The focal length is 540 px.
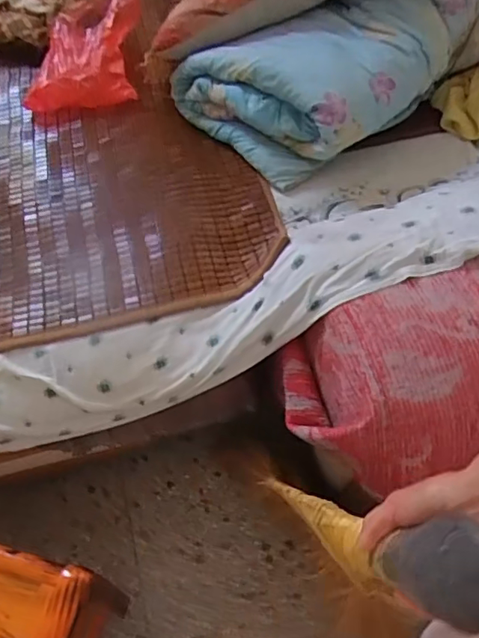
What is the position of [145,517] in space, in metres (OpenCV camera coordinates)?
(-0.207, 0.437, 1.165)

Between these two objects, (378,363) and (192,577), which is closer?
(378,363)

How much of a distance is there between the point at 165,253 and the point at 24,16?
2.845ft

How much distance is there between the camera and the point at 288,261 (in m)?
0.859

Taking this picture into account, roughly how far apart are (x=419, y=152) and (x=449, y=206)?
0.291 metres

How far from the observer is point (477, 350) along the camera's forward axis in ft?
2.438

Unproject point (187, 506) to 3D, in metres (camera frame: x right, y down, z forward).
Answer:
(-0.115, 0.415, 1.171)

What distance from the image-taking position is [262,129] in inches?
43.14

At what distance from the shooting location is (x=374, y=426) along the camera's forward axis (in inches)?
28.04

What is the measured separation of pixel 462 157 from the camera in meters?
1.114

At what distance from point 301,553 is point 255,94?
0.918 meters

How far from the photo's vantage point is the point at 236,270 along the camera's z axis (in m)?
0.976

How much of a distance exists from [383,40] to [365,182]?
0.912ft

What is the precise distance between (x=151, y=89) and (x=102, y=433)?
2.714 ft

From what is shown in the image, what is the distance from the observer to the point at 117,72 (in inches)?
49.66

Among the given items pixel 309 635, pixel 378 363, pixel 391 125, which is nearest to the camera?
pixel 378 363

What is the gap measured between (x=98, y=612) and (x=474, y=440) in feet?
2.636

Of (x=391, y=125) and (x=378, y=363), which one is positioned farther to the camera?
(x=391, y=125)

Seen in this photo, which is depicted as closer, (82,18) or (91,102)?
(91,102)

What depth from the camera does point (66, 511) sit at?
1.174 meters

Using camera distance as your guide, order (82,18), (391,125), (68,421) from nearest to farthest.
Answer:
(68,421)
(391,125)
(82,18)

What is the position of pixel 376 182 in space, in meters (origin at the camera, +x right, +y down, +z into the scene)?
(0.266, -0.265, 1.072)

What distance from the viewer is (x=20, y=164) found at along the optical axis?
47.55 inches
